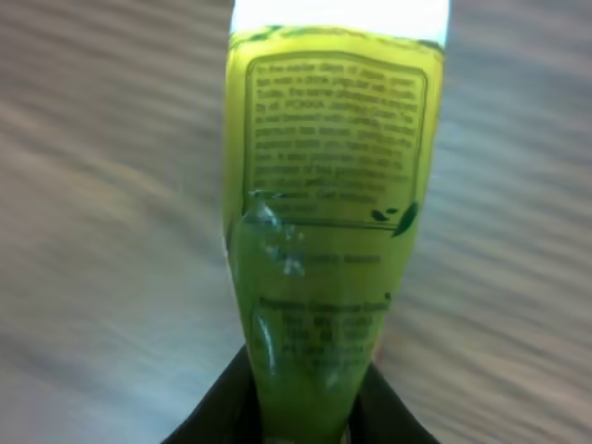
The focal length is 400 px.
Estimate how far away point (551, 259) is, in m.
0.130
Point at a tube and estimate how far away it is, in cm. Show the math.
Pixel: (336, 61)
Edges: (224, 209), (416, 225)
Apparent span = sqrt((416 - 224)^2 + (225 - 209)^2) = 193 px
Real span ≈ 3.5 cm
Distance from the camera = focal length * real span / apparent span = 400 * 3.5 / 193 = 7.3 cm
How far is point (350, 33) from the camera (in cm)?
6.9
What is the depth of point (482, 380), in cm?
13.4
